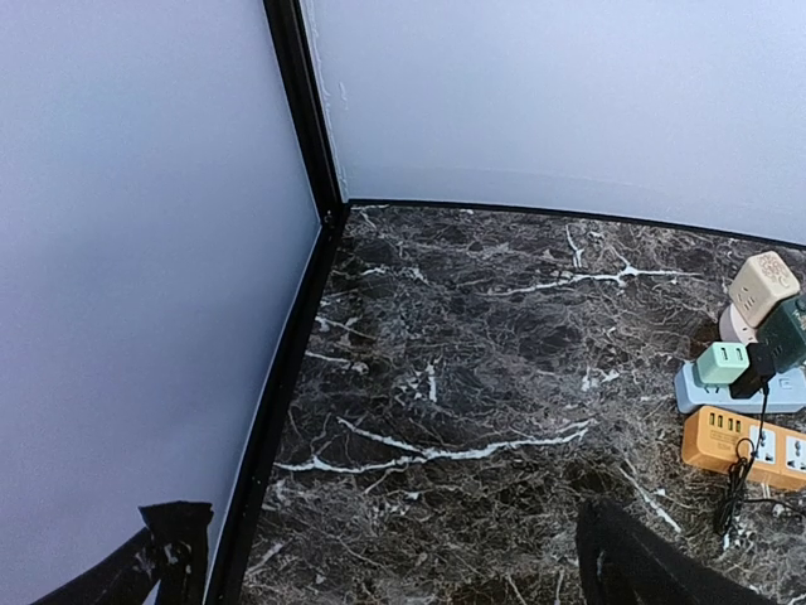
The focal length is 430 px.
(1) Along the approach axis only, how far from the fingertips to the white plug at pixel x=765, y=280 in m?
Solution: 0.245 m.
(2) From the wrist camera view, how far is the orange power strip at pixel x=712, y=431 from the fingertips in m?
Solution: 0.355 m.
(3) Left/right offset of the white plug at pixel x=765, y=280 with respect to the end effector in m?
Solution: 0.373 m to the right.
